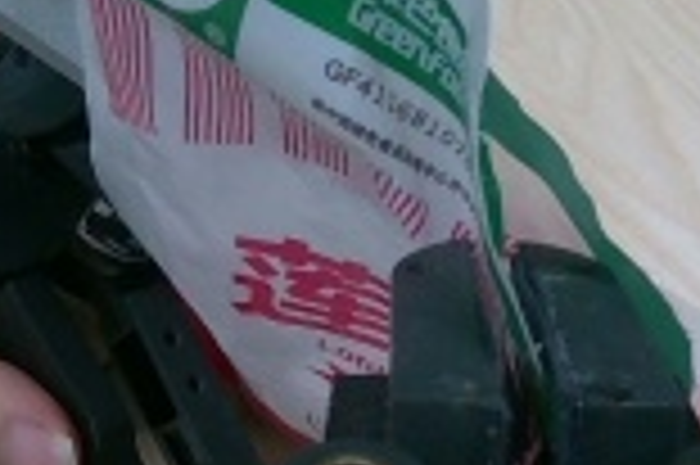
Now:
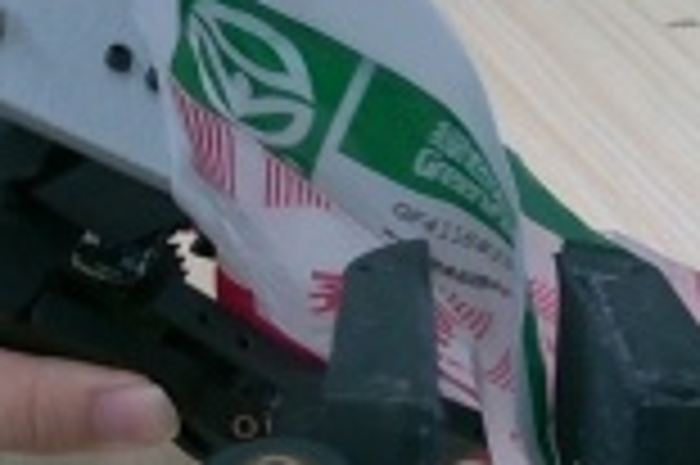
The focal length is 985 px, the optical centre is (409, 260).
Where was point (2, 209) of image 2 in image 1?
moved
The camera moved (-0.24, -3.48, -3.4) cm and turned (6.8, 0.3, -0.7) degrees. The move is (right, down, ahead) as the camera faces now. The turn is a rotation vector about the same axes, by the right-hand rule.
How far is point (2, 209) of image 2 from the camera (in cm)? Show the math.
In image 1: it moved, so can't triangulate
Depth ≈ 18.8 cm
